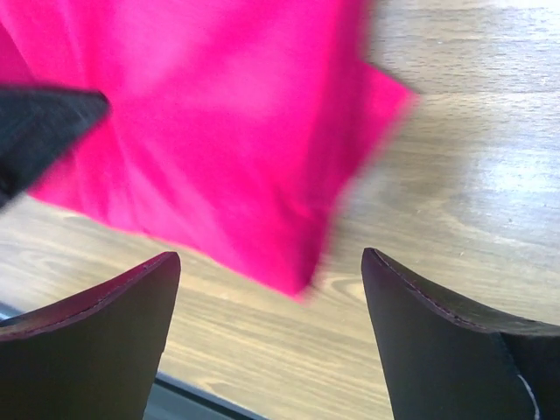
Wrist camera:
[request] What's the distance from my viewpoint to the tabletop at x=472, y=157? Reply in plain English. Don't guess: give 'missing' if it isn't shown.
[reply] Maybe 157mm.
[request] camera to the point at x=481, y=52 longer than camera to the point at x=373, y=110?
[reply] no
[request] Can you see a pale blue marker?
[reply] no
